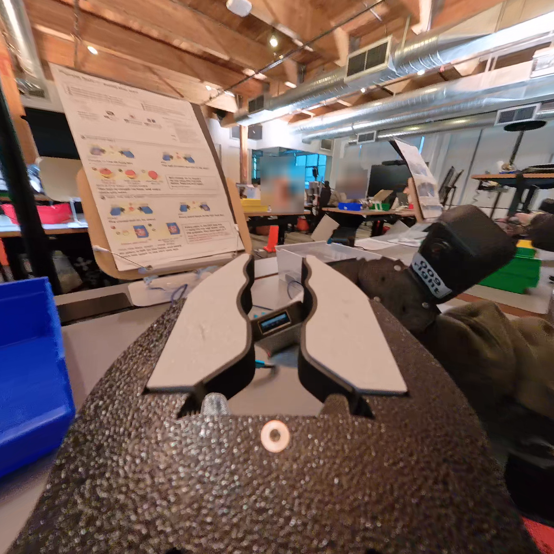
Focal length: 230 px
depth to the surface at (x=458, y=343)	22.4cm
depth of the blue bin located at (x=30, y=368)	33.3cm
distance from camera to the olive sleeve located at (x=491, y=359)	21.7cm
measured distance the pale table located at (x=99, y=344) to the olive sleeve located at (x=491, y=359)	53.3cm
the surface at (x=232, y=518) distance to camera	3.9cm
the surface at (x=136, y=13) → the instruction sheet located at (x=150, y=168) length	451.9cm
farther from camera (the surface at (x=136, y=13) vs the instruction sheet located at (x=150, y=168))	The surface at (x=136, y=13)
